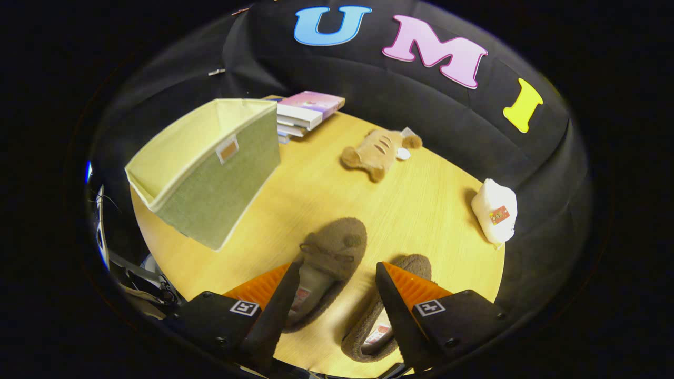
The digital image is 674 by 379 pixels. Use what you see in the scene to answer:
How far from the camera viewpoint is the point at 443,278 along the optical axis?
10.54 inches

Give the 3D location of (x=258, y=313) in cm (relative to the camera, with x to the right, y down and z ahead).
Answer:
(-4.2, 6.8, 5.9)

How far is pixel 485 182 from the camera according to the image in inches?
13.46

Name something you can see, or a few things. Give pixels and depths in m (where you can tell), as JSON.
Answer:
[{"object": "tan plush toy", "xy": [376, 152], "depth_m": 0.377}, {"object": "green fabric storage box", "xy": [210, 168], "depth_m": 0.164}, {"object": "white pouch", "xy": [494, 210]}, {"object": "wooden table", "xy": [421, 210], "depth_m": 0.363}]

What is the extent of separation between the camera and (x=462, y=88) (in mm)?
357

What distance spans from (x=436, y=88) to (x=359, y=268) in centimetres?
65.6

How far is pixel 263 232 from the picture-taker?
0.928 feet

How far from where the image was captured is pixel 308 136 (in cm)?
46.7

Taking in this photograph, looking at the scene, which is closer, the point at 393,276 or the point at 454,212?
the point at 393,276

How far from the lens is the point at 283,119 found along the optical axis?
0.37m

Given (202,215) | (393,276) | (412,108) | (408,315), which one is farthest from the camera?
(412,108)

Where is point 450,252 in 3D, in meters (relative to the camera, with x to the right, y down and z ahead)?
(0.239, 0.141, 0.306)

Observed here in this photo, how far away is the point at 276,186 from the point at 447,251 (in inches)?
15.94

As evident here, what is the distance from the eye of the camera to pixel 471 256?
30.3 centimetres

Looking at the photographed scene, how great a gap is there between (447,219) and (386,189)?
178mm

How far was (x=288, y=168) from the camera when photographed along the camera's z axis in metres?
0.38

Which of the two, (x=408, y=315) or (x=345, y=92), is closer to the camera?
(x=408, y=315)

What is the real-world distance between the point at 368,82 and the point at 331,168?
1.460 ft
